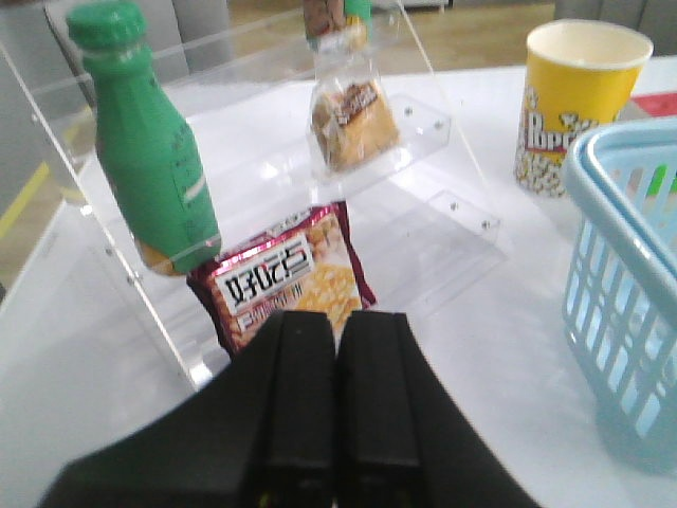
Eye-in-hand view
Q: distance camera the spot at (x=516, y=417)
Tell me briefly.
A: Roughly 16.4 inches.
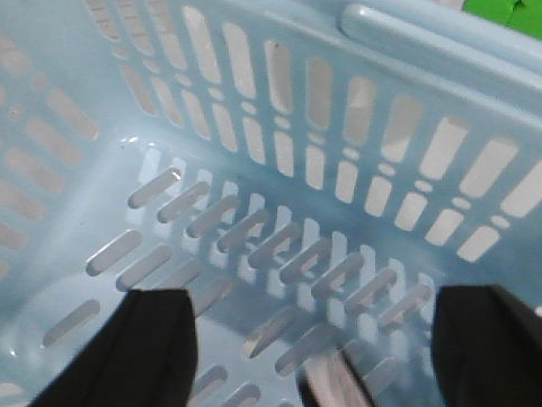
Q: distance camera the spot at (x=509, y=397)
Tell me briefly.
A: Roughly 3.2 inches.
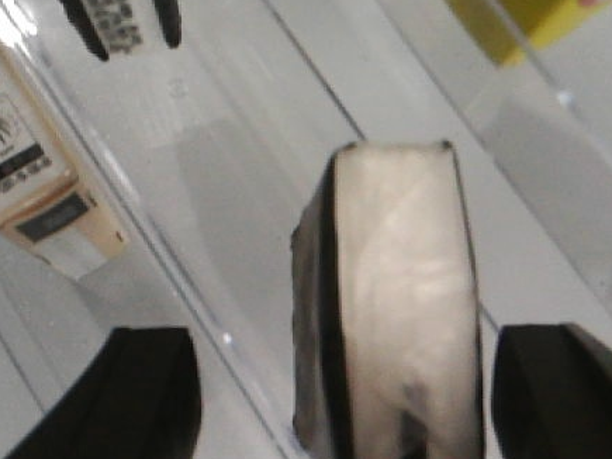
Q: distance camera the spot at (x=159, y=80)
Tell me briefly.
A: Roughly 10.7 inches.
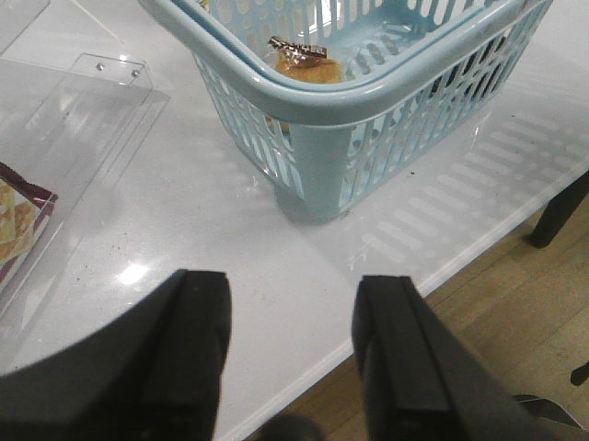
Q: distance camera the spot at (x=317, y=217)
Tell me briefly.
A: Roughly 15.8 inches.
